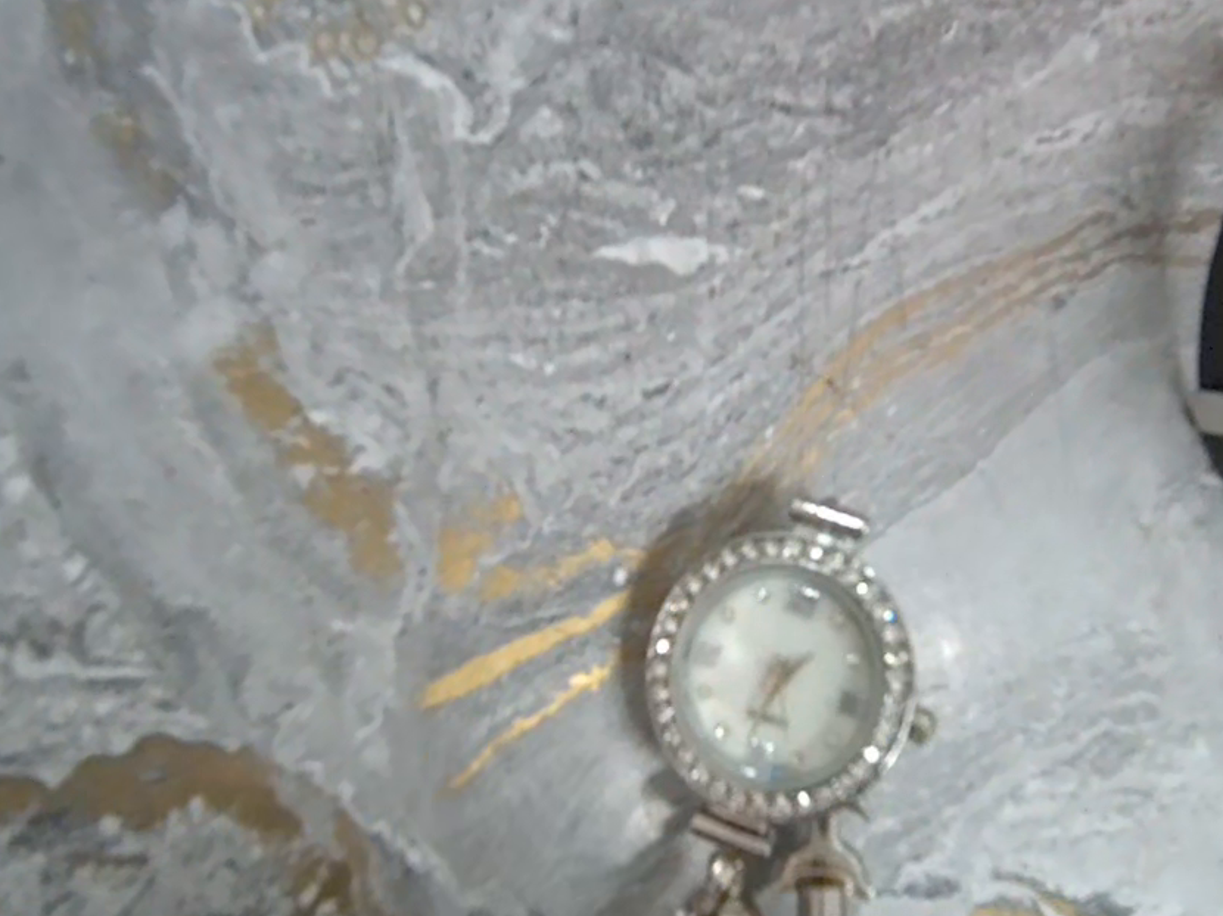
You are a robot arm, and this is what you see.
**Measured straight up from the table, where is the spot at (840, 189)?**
~0.0 centimetres

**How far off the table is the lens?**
~9.6 centimetres

